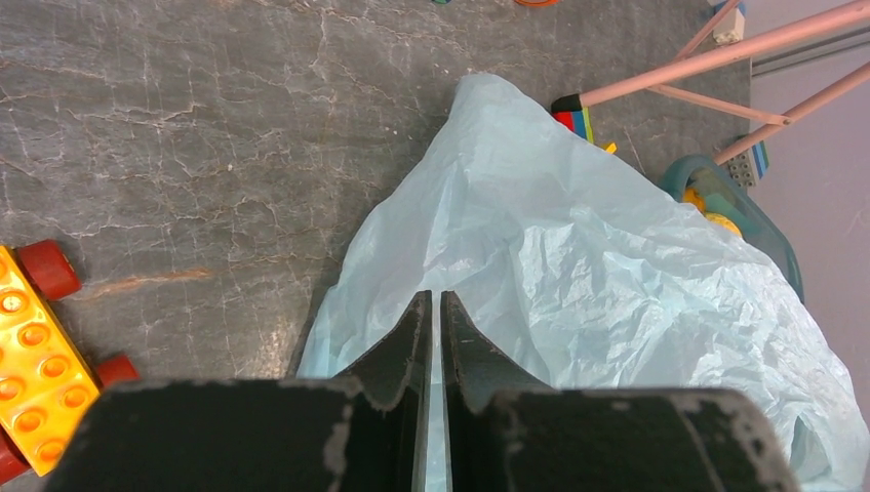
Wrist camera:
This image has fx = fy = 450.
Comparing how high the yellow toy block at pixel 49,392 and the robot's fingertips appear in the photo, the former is lower.
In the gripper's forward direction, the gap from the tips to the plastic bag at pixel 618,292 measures 47 millimetres.
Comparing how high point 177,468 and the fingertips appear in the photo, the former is lower.
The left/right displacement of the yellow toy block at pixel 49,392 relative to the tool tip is 167 millimetres left.
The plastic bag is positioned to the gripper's right.
